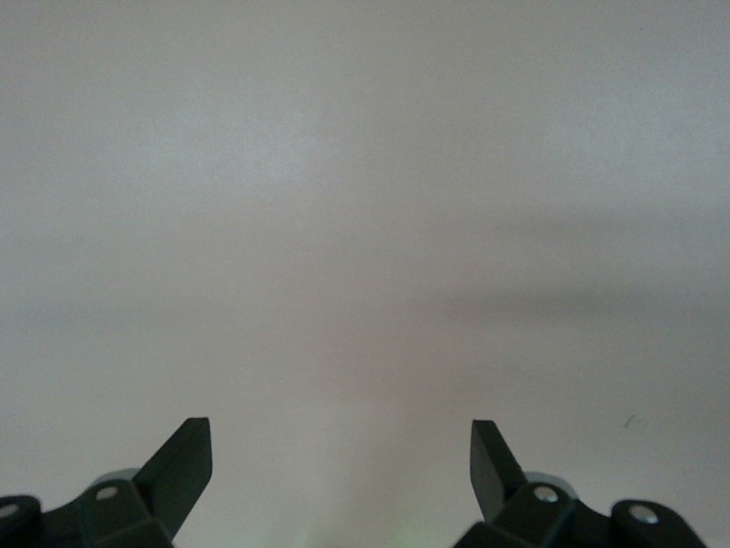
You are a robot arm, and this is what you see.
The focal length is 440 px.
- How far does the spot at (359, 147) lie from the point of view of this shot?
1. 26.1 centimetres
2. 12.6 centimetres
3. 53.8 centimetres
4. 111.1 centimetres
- 3.
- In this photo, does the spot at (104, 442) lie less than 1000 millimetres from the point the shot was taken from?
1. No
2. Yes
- 2.
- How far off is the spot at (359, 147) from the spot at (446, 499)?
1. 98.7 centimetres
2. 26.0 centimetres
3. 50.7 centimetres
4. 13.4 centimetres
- 3.
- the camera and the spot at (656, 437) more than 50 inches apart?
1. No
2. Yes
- 1.
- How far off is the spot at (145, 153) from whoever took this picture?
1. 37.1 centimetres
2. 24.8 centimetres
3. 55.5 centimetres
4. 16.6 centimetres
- 3.
